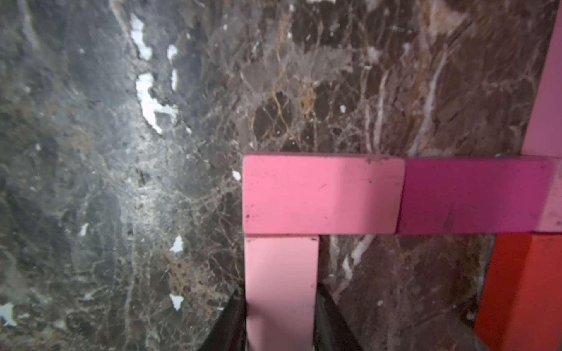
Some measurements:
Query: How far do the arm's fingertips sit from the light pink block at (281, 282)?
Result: 0.018 m.
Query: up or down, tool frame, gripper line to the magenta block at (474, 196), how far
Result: 0.048 m up.
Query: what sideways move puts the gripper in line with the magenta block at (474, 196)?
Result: 0.076 m to the right.
